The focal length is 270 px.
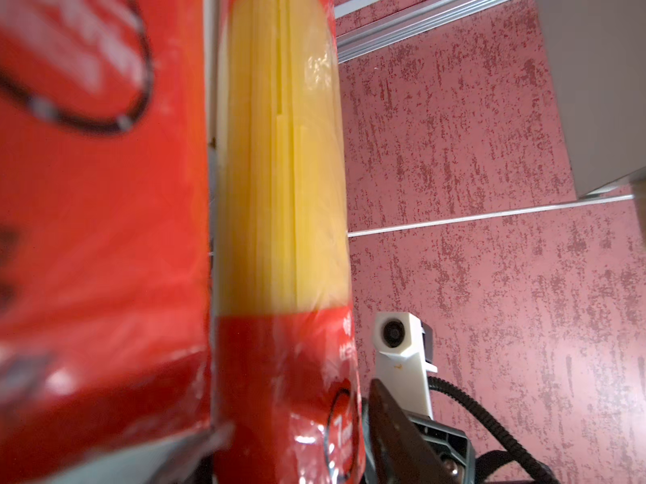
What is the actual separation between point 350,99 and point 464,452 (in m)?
0.568

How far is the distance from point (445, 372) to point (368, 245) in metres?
0.268

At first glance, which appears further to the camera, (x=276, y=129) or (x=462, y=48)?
(x=462, y=48)

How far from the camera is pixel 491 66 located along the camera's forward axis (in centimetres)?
50.3

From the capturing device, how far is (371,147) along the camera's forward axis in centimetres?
56.4

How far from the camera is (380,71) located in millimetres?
555

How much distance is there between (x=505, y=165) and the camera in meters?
0.502

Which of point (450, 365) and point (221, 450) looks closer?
point (221, 450)

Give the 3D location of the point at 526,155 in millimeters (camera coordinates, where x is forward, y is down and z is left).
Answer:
(494, -138, -343)

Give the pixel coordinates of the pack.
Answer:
[280, 188]

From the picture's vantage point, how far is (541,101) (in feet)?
1.595

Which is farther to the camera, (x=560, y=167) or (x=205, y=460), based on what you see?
(x=560, y=167)

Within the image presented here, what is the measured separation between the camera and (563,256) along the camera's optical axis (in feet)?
1.589

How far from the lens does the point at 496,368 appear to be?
516 millimetres

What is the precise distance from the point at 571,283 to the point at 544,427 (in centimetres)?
23.5

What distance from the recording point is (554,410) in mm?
495

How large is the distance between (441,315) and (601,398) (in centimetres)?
25.2

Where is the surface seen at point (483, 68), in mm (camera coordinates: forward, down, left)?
(507, -288, -281)
